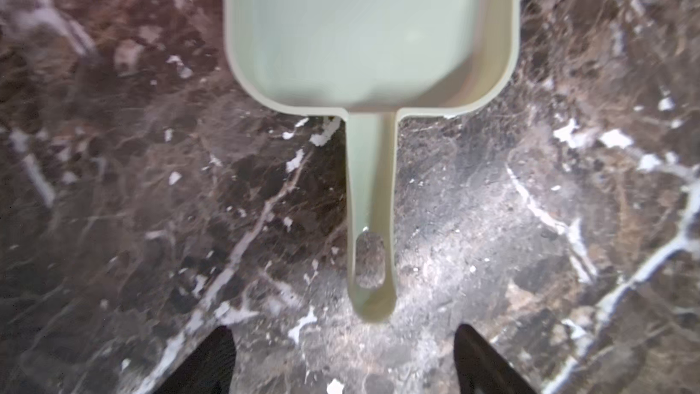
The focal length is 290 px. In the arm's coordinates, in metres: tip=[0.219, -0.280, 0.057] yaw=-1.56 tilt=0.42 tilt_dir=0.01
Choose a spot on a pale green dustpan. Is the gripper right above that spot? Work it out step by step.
Pale green dustpan: at (373, 28)
Spot straight below the gripper: (337, 278)
Gap right in the picture ≈ 0.017 m
Gap up in the picture ≈ 0.116 m
Picture right, in the arm's axes = (cos(yaw), sin(yaw)) = (cos(-1.56), sin(-1.56)) = (0.011, -1.000)
Picture up, in the arm's axes = (-sin(yaw), cos(yaw)) = (1.000, 0.011)
Move = gap right × picture right + gap up × picture up = 0.017 × (0.011, -1.000) + 0.116 × (1.000, 0.011) = (0.116, -0.016) m
Goal = tip + move = (0.219, -0.280) + (0.116, -0.016) = (0.335, -0.296) m
Distance to move = √(0.116² + (-0.016)²) = 0.117 m
Lined up (within 0.02 m)? 0.117 ≥ 0.02, so no
